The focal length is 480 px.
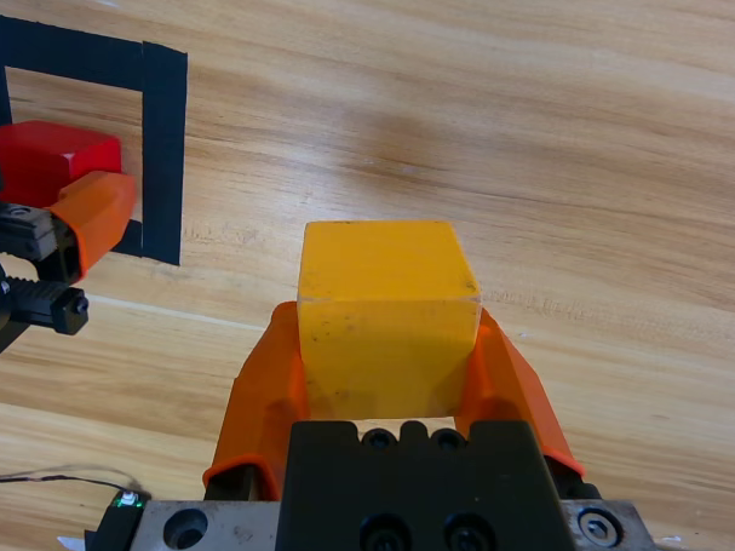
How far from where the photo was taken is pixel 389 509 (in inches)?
2.56

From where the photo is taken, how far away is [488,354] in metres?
0.115

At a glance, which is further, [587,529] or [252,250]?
[252,250]

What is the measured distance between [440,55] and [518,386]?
155 mm

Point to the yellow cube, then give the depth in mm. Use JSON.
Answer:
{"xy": [388, 298], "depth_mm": 109}

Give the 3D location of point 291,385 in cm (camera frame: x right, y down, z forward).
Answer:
(-1.7, 2.4, 10.4)

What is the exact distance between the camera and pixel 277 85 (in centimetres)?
21.1

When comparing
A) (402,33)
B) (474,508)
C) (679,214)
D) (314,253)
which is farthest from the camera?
(679,214)

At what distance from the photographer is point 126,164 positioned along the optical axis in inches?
8.93

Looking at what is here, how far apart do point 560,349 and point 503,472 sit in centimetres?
20.6

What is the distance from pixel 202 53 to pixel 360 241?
0.451 feet

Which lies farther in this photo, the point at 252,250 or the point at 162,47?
the point at 252,250

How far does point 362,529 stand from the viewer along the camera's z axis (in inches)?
2.47

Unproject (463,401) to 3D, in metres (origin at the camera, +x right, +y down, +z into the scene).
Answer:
(0.025, 0.033, 0.125)

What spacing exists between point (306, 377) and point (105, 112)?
0.177 meters

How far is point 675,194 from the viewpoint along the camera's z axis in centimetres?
22.3

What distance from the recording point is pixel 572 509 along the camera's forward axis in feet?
0.247

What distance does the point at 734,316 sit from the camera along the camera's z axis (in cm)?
24.8
